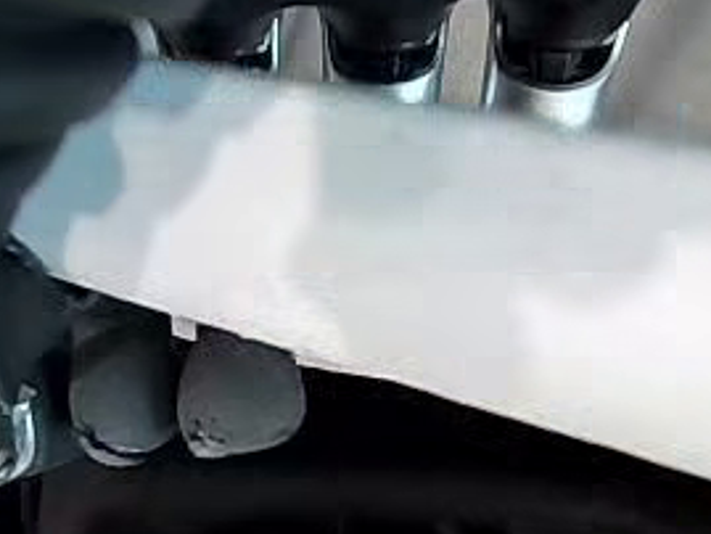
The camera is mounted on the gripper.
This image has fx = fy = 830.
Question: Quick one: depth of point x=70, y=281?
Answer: Roughly 10.4 cm

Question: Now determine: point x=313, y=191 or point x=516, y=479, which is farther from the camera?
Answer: Point x=516, y=479

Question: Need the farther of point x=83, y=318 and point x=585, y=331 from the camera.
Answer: Point x=83, y=318

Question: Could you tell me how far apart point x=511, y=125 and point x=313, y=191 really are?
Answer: Roughly 2.0 cm

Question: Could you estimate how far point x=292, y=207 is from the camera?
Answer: Roughly 9.0 cm

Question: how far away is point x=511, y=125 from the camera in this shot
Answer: Roughly 8.5 cm

